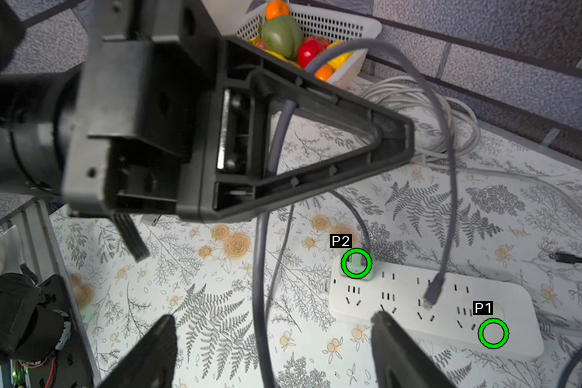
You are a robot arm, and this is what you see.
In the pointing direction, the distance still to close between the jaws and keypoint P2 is 20.0 cm.
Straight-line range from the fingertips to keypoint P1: 35.0 cm.
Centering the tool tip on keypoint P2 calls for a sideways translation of 10.4 cm right.
